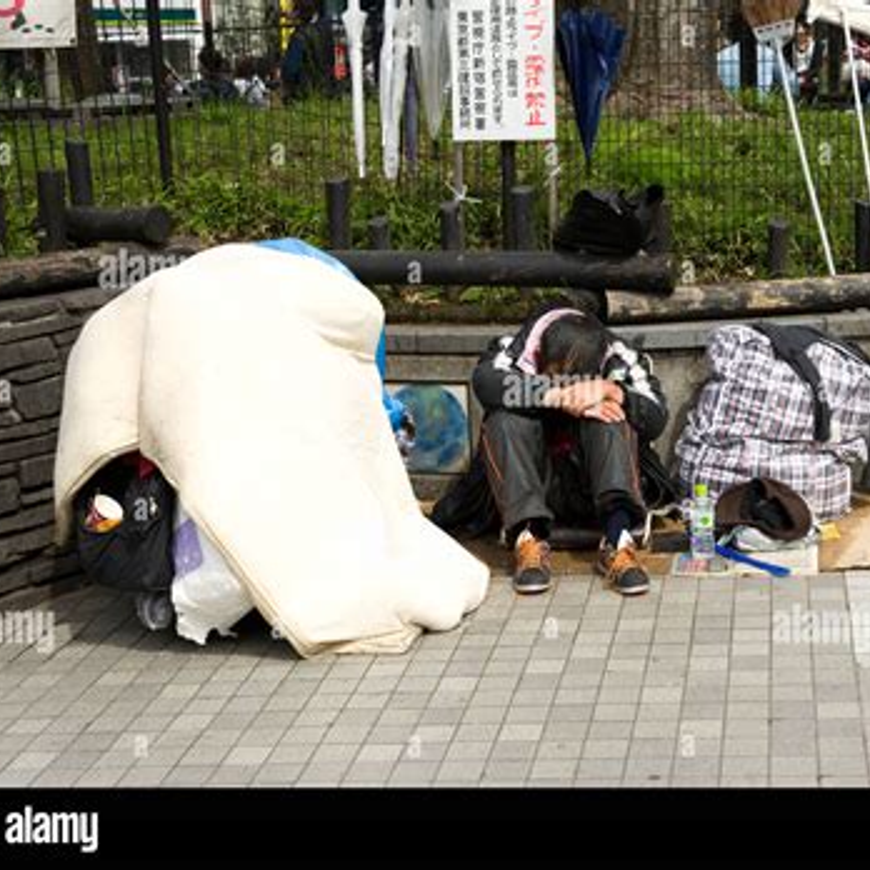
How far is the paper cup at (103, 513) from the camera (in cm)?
728.9
